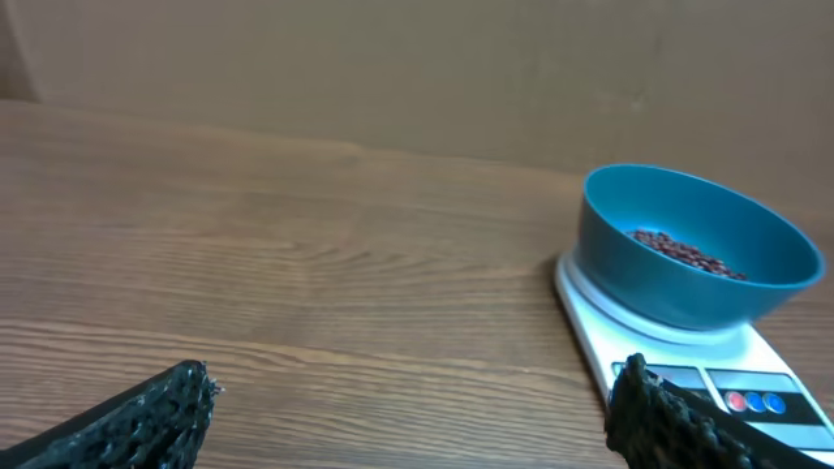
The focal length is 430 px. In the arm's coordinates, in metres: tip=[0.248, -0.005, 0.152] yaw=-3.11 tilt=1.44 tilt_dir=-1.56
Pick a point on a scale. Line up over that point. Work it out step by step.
Scale: pixel (725, 365)
Spot straight below the gripper: below the image
Offset right in the image ≈ 0.248 m
Offset up in the image ≈ 0.144 m
Image right, in the arm's axes = (cos(yaw), sin(yaw)) = (cos(-3.11), sin(-3.11)) = (-1.000, -0.032)
Image up, in the arm's axes = (-sin(yaw), cos(yaw)) = (0.032, -1.000)
Move = offset right × image right + offset up × image up = 0.248 × (-1.000, -0.032) + 0.144 × (0.032, -1.000) = (-0.243, -0.152) m
Goal = tip + move = (0.248, -0.005) + (-0.243, -0.152) = (0.005, -0.157) m
Distance to move = √((-0.243)² + (-0.152)²) = 0.287 m
Lined up to begin with (within 0.02 m)? 0.287 ≥ 0.02, so no
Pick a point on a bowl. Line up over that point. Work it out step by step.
Bowl: pixel (647, 197)
Spot straight below the gripper: below the image
Offset right in the image ≈ 0.229 m
Offset up in the image ≈ 0.293 m
Image right, in the arm's axes = (cos(yaw), sin(yaw)) = (cos(-3.11), sin(-3.11)) = (-1.000, -0.032)
Image up, in the arm's axes = (-sin(yaw), cos(yaw)) = (0.032, -1.000)
Move = offset right × image right + offset up × image up = 0.229 × (-1.000, -0.032) + 0.293 × (0.032, -1.000) = (-0.220, -0.300) m
Goal = tip + move = (0.248, -0.005) + (-0.220, -0.300) = (0.028, -0.305) m
Distance to move = √((-0.220)² + (-0.300)²) = 0.372 m
Lined up to begin with (within 0.02 m)? 0.372 ≥ 0.02, so no
